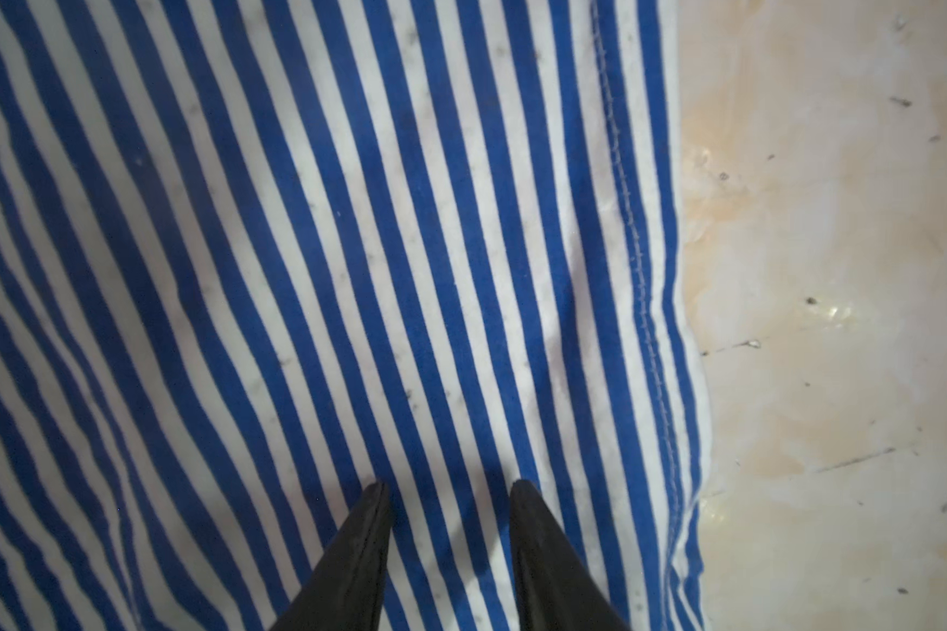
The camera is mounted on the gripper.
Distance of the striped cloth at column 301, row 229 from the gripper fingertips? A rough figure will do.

Roughly 8 centimetres.

